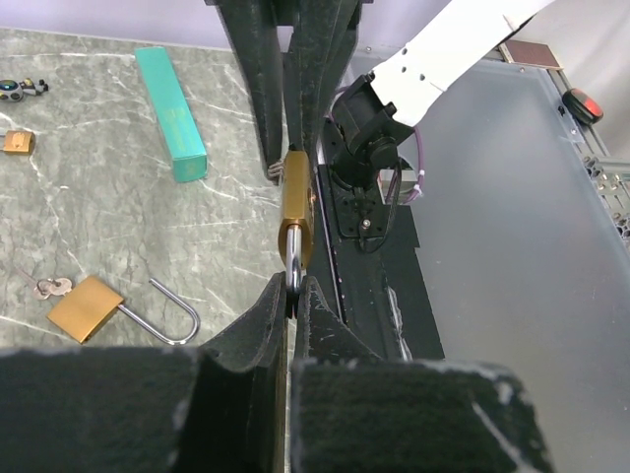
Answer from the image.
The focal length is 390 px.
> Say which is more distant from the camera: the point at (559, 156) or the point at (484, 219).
The point at (559, 156)
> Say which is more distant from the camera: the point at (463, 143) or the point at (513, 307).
The point at (463, 143)
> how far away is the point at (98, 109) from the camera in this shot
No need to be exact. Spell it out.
Five hundred six millimetres
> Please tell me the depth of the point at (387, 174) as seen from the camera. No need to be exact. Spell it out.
Five hundred thirty-six millimetres
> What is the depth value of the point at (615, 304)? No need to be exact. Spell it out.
Five hundred sixty-three millimetres
